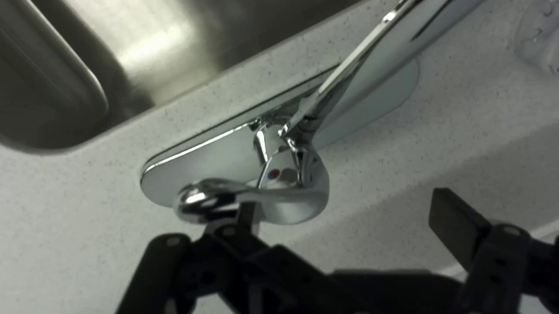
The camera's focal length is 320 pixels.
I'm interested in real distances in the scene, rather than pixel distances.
The distance of the spot at pixel (392, 37) from the spot at pixel (487, 273) is about 4 inches.
Measured from the camera, the spot at pixel (64, 98) is 13 inches away.
Between the spot at pixel (487, 273) and the spot at pixel (186, 179), the one that lies farther from the camera is the spot at pixel (186, 179).
For the spot at pixel (321, 153) versus the spot at pixel (103, 91), closer to the camera is the spot at pixel (321, 153).
The spot at pixel (392, 37) has a depth from the camera of 5 inches.
